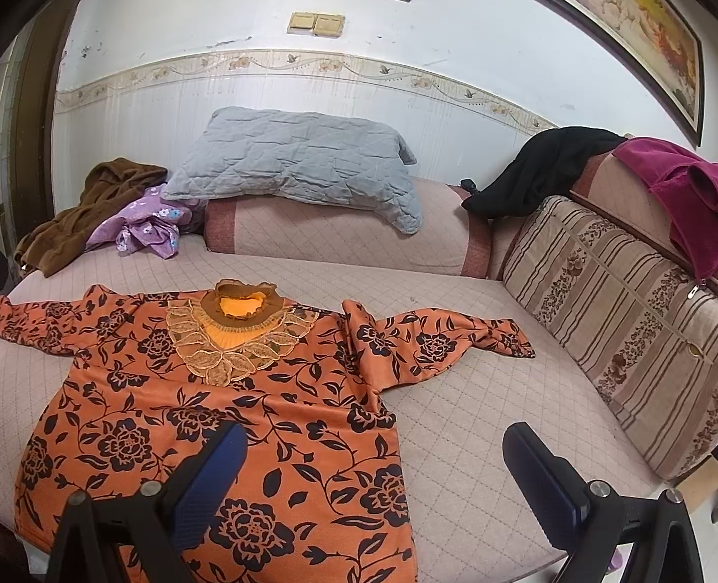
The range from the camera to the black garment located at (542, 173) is 69.7 centimeters.
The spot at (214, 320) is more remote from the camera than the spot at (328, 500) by 21.1 centimeters.
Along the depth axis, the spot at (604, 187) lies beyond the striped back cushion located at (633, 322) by 15.5 centimeters.
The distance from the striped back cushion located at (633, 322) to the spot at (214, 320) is 76.0 centimeters.
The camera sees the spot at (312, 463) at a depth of 28.1 centimeters.
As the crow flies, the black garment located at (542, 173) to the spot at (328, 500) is 88.2 centimeters.
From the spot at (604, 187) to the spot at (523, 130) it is 48.2 centimeters.
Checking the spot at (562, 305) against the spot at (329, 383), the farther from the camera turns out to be the spot at (562, 305).
